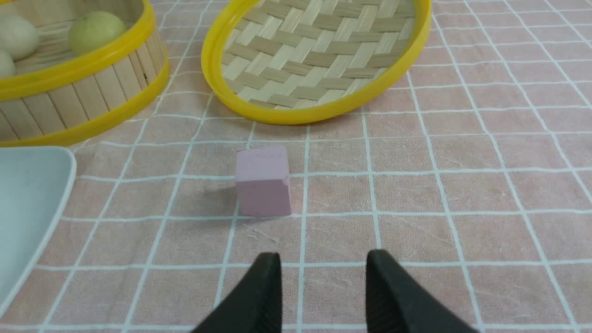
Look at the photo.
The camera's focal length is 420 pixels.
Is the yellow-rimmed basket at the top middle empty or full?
The part of it that can be seen is empty.
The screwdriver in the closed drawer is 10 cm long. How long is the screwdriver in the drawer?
The screwdriver is 10 cm long.
Is the camera closer to the pink cube at (263, 182) than to pixel (425, 139)?
yes
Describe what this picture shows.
A small pinkish block sits on a checked cloth near two yellow-rimmed baskets and a pale dish, with dark gripper fingers at the bottom edge.
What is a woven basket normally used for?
Holding or carrying things
